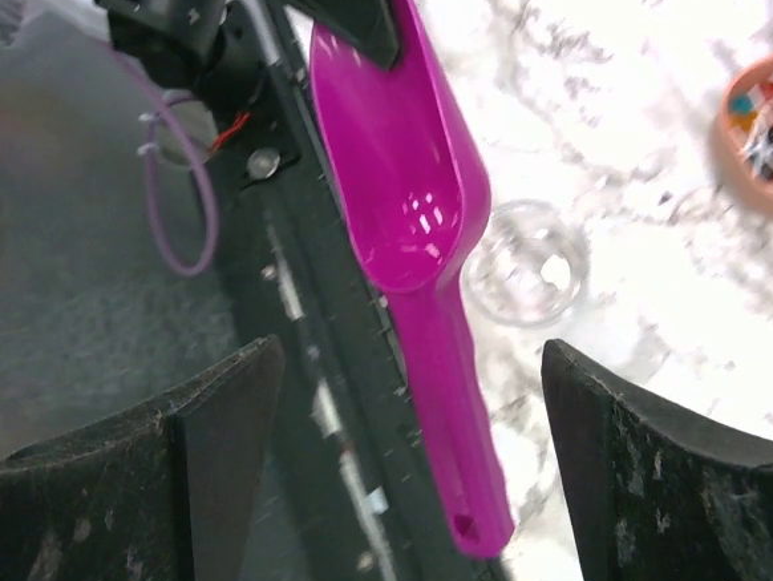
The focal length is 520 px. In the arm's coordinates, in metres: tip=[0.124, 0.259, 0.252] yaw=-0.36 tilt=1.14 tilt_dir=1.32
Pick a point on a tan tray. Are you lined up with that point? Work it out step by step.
Tan tray: at (768, 197)
Going straight down, the gripper lands at: (444, 367)
Offset right in the picture ≈ 0.174 m
Offset up in the picture ≈ 0.110 m
Picture right, in the arm's axes = (cos(yaw), sin(yaw)) = (cos(-0.36), sin(-0.36)) = (0.936, -0.352)
Picture up, in the arm's axes = (-sin(yaw), cos(yaw)) = (0.352, 0.936)
Move = offset right × picture right + offset up × picture up = 0.174 × (0.936, -0.352) + 0.110 × (0.352, 0.936) = (0.202, 0.042) m
New position = tip + move = (0.124, 0.259) + (0.202, 0.042) = (0.326, 0.301) m
Length of the move = √(0.202² + 0.042²) = 0.206 m
Lined up (within 0.02 m)? 0.206 ≥ 0.02, so no
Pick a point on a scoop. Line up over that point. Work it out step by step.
Scoop: at (405, 161)
Going straight down, the gripper lands at: (444, 367)
Offset right in the picture ≈ -0.013 m
Offset up in the picture ≈ 0.082 m
Picture right, in the arm's axes = (cos(yaw), sin(yaw)) = (cos(-0.36), sin(-0.36)) = (0.936, -0.352)
Picture up, in the arm's axes = (-sin(yaw), cos(yaw)) = (0.352, 0.936)
Move = offset right × picture right + offset up × picture up = -0.013 × (0.936, -0.352) + 0.082 × (0.352, 0.936) = (0.017, 0.081) m
New position = tip + move = (0.124, 0.259) + (0.017, 0.081) = (0.141, 0.340) m
Length of the move = √(0.017² + 0.081²) = 0.083 m
Lined up already (within 0.02 m)? 0.083 ≥ 0.02, so no
